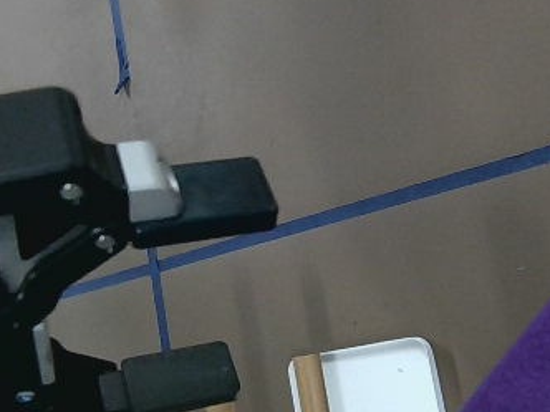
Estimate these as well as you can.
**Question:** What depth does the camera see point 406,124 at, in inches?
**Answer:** 19.6 inches.

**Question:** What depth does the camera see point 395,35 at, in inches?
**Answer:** 20.0 inches.

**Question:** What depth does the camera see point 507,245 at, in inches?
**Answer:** 17.8 inches.

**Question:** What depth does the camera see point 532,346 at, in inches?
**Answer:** 9.2 inches.

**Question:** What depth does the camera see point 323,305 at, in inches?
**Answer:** 20.7 inches.

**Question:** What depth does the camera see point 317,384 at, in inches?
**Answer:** 16.1 inches.

